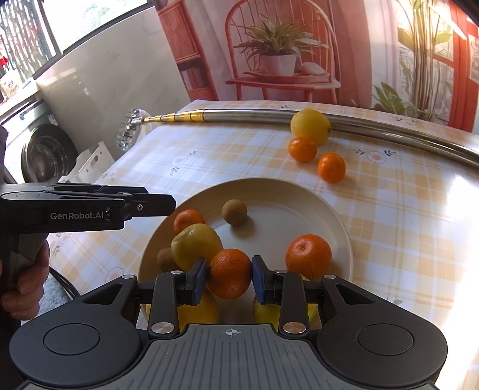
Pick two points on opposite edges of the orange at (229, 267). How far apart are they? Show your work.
Actual size ≈ 3.1 cm
Endpoints: (228, 299), (231, 248)
Apparent size = √((231 − 228)² + (299 − 248)²) = 51 px
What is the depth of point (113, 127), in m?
1.254
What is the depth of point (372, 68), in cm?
47.8
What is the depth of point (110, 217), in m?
0.129
